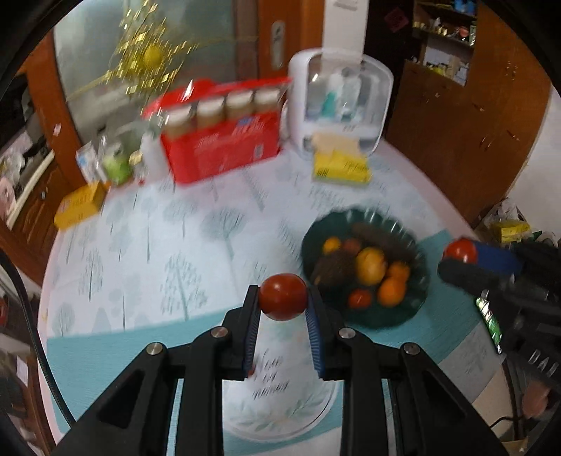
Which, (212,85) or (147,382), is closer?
(147,382)

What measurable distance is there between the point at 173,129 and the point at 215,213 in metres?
0.194

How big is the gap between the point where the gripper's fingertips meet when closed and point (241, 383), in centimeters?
20.3

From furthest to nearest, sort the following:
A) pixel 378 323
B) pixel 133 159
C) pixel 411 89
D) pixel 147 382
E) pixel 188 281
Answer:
pixel 411 89
pixel 133 159
pixel 188 281
pixel 378 323
pixel 147 382

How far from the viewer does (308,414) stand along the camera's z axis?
8.44 inches

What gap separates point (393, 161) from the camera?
1.856 feet

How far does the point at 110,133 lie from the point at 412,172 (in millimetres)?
857

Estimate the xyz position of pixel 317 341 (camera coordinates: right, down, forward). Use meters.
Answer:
(0.015, 0.042, 0.078)

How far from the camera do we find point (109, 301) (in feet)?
0.969

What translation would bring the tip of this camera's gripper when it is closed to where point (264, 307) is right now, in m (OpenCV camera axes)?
(-0.007, 0.001, -0.024)

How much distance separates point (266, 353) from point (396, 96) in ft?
7.744

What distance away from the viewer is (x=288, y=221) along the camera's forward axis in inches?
16.28

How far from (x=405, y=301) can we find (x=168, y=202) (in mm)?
518

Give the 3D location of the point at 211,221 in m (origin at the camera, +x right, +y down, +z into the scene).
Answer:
(-0.133, -0.032, 0.412)

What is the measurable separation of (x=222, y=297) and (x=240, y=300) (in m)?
0.028

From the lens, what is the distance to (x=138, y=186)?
0.491m

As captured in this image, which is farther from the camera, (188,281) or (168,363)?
(188,281)

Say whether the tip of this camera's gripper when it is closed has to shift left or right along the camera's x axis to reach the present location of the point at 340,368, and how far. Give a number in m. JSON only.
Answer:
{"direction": "right", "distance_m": 0.023}

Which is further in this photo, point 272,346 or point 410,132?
point 410,132

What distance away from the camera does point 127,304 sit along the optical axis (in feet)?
0.977

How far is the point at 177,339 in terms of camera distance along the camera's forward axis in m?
0.273

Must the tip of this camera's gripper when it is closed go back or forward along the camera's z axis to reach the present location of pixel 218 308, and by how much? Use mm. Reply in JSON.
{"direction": "forward", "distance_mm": 177}

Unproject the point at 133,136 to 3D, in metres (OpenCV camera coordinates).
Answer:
(-0.387, -0.268, 0.431)

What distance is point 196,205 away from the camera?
438 mm

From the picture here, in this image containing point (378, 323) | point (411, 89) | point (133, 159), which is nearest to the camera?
point (378, 323)

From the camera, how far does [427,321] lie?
0.936 feet

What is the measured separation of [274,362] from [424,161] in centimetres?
208.3
